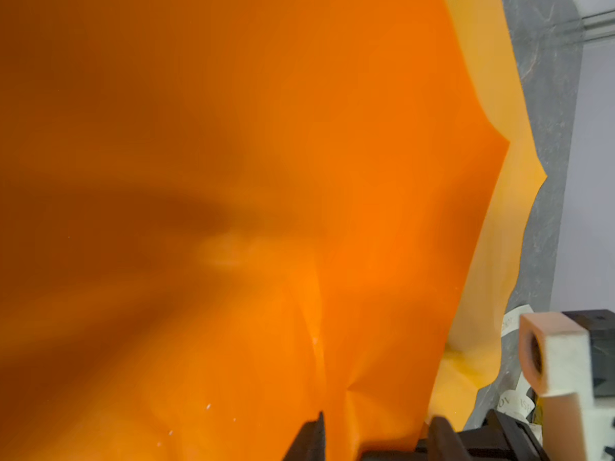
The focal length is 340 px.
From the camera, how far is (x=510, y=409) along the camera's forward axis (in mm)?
369

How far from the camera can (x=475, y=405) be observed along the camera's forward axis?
34.2 centimetres

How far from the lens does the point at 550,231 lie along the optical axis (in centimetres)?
47.0

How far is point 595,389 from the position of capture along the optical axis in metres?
0.131

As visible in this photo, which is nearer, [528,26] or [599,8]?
[528,26]

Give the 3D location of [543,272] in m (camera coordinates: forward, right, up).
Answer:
(0.464, 0.353, -0.059)

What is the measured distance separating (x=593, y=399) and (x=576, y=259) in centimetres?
55.1

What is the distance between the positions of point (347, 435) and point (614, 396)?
0.128 metres

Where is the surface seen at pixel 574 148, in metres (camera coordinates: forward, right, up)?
(0.544, 0.471, 0.138)

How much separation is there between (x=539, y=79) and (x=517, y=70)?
0.078 meters

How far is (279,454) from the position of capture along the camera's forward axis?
0.173 metres

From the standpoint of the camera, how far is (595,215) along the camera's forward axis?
0.525m

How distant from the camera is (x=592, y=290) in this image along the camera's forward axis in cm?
53.0

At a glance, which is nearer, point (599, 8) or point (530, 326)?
point (530, 326)

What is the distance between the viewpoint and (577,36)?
0.458 meters

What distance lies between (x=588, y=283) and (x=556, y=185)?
205 mm

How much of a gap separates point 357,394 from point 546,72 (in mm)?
419

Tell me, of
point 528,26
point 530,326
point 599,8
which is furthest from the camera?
point 599,8

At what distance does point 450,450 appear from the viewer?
2.85 inches

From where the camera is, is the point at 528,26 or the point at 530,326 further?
the point at 528,26

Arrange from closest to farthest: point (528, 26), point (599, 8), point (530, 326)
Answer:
point (530, 326), point (528, 26), point (599, 8)

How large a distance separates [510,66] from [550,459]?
30.6cm

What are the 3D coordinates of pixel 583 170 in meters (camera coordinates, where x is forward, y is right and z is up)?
(0.536, 0.484, 0.100)
